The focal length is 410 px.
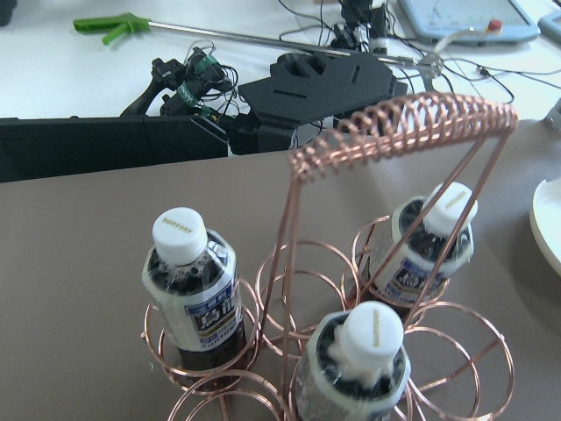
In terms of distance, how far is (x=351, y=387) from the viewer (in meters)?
0.238

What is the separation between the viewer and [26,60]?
2.538ft

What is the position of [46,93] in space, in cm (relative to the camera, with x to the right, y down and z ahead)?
(-42.3, -21.5, 73.1)

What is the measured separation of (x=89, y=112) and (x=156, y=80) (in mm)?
151

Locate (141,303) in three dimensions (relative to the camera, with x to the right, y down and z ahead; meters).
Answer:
(-0.145, 0.094, 0.425)

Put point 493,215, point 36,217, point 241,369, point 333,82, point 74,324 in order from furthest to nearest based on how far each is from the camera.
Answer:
1. point 333,82
2. point 493,215
3. point 36,217
4. point 74,324
5. point 241,369

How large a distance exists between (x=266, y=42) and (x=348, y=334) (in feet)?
2.377

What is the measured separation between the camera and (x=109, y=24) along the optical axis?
2.690ft

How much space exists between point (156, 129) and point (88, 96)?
0.259 m

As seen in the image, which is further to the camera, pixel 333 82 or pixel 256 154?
pixel 333 82

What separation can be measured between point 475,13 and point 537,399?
0.839 meters

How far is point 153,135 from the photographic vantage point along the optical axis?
1.874 ft

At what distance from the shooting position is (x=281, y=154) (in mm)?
545

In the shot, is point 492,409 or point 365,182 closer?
point 492,409

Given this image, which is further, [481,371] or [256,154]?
[256,154]

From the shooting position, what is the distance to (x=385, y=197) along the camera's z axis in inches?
20.37

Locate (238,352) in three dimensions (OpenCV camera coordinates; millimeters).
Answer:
(-38, 125, 366)

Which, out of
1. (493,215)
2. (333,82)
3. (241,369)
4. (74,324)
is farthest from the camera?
(333,82)

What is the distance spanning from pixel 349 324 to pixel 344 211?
0.926 ft

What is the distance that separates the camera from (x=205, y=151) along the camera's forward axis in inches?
23.47

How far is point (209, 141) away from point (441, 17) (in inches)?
25.41

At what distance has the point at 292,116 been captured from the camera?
557mm

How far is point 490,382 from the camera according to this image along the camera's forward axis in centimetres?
40.4
